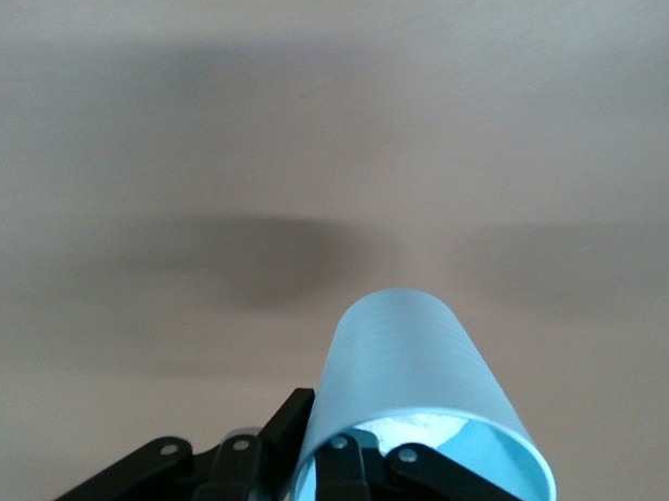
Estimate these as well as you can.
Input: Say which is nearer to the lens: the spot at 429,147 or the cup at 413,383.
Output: cup at 413,383
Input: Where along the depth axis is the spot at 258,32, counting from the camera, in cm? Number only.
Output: 23.6
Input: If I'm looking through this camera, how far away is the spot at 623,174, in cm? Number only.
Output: 25.5
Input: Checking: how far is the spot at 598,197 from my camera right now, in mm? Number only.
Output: 263
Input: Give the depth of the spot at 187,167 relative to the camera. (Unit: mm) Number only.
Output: 276
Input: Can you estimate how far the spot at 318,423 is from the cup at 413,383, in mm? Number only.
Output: 30
